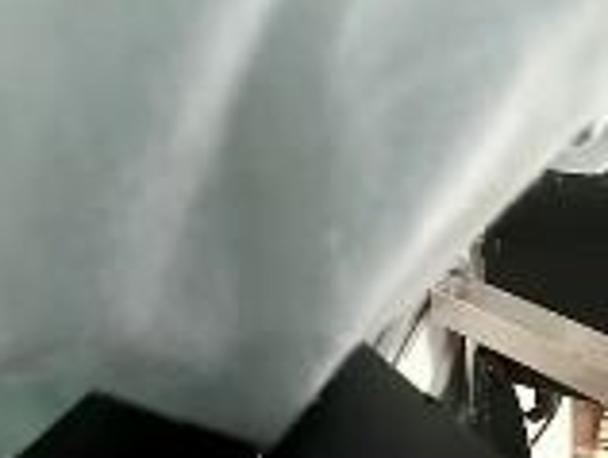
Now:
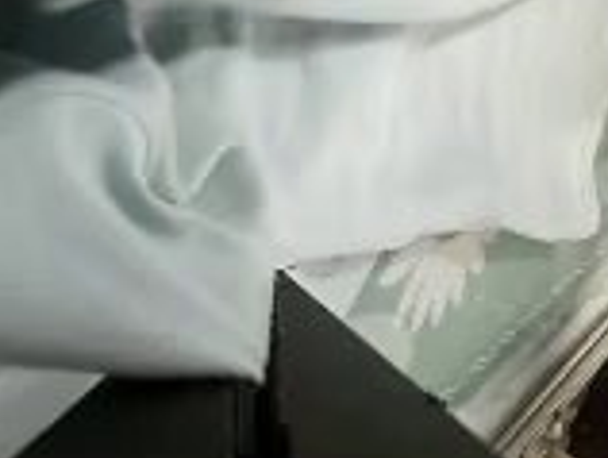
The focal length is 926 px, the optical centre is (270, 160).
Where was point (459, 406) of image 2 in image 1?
[328, 268]
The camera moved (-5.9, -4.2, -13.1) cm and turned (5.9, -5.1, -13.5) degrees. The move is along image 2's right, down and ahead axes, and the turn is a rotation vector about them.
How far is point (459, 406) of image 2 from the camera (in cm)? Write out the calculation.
In image 1: (328, 268)
Lens distortion: small
Without the rotation = (328, 268) rotated by (-5.9, 5.1, 13.5) degrees = (373, 387)
Shift in x = 373 − 459 = -86 px
Pixels from centre = 373 − 270 = 103 px
Depth = (focal length × move right − pixels from centre × move ahead) / shift = (926 × (-5.9) − 103 × (-13.1)) / (-86) = (-5463.4 − (-1349.3)) / (-86) = -4114.1 / (-86) = 47.8 cm
